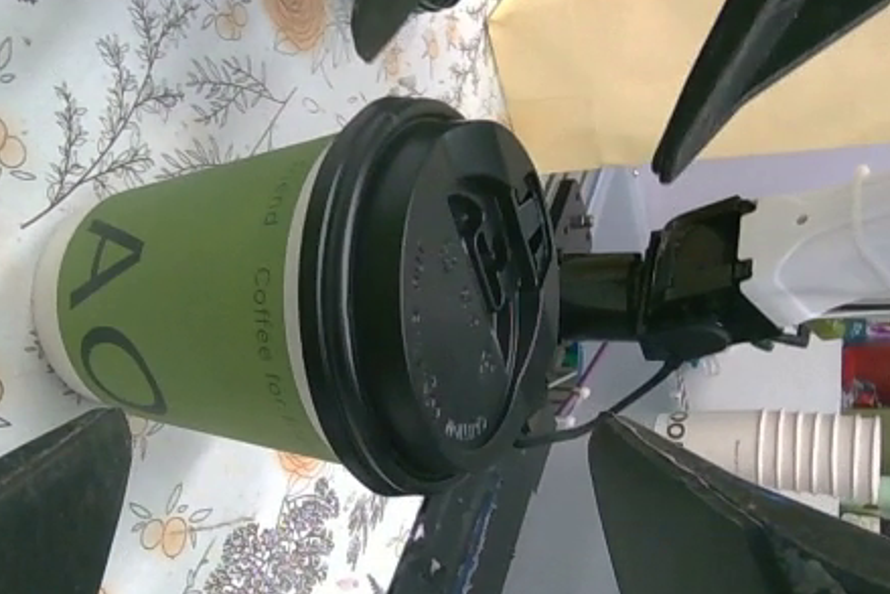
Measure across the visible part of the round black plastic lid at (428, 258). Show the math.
Actual span ≈ 8.2 cm
Opposite edges: (428, 102), (428, 493)
Apparent span = 493 - 102 = 391 px
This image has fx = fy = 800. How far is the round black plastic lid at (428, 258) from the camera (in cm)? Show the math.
Distance from the camera = focal length * actual span / apparent span = 800 * 8.2 / 391 = 16.8 cm
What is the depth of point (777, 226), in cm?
44.9
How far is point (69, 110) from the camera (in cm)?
22.4
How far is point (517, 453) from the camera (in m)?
0.53
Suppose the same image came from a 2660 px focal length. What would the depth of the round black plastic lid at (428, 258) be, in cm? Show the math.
Distance from the camera = focal length * actual span / apparent span = 2660 * 8.2 / 391 = 55.8 cm
